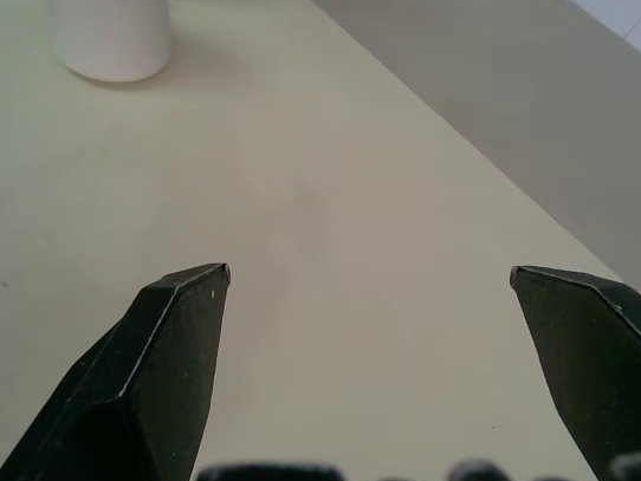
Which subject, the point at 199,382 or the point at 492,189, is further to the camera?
the point at 492,189

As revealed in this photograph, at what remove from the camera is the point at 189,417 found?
7.8 cm

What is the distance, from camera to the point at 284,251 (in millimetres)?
283

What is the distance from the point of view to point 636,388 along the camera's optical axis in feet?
0.21

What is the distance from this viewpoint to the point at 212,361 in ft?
0.30

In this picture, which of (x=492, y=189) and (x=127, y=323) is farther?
(x=492, y=189)

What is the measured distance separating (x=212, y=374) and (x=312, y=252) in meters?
0.20

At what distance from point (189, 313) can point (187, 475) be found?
0.085ft

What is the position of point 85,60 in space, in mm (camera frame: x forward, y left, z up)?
(311, 156, 119)

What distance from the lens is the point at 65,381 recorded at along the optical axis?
0.204ft

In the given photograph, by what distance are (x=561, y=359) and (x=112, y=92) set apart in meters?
0.32

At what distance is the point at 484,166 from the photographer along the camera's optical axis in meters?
0.39

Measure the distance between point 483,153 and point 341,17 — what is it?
0.20 m

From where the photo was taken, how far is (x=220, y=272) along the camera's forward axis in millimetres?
101

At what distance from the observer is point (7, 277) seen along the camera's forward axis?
0.23 m

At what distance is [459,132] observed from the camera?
401 mm

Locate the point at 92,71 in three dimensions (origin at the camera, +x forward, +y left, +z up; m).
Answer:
(0.316, 0.153, 0.114)

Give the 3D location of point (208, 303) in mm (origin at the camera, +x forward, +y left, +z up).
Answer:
(91, 21, -12)

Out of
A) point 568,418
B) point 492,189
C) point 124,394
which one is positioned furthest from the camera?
point 492,189

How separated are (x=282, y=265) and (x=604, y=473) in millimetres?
218

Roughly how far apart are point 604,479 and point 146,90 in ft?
1.11

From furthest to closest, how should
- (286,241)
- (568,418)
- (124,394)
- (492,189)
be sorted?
(492,189)
(286,241)
(568,418)
(124,394)
